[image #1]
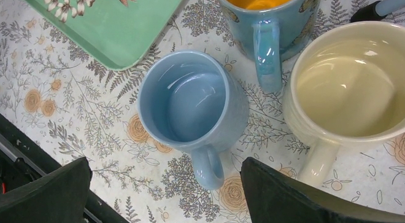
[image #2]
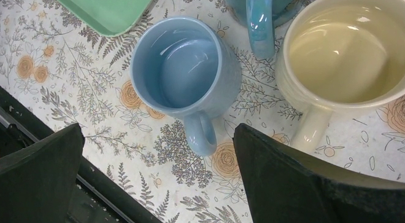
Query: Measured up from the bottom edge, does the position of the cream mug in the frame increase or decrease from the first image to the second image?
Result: increase
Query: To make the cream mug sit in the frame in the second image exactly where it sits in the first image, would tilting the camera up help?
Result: yes
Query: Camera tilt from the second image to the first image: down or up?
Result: up
